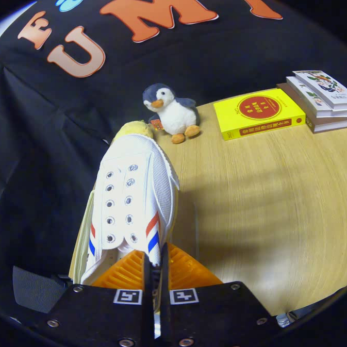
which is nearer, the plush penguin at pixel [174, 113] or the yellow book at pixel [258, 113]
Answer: yellow book
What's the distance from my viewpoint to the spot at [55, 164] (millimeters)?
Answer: 838
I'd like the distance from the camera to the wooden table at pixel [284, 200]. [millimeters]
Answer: 298
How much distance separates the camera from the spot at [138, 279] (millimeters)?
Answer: 83
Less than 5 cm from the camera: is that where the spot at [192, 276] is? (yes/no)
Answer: no
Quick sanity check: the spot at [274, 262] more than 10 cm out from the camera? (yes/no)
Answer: yes
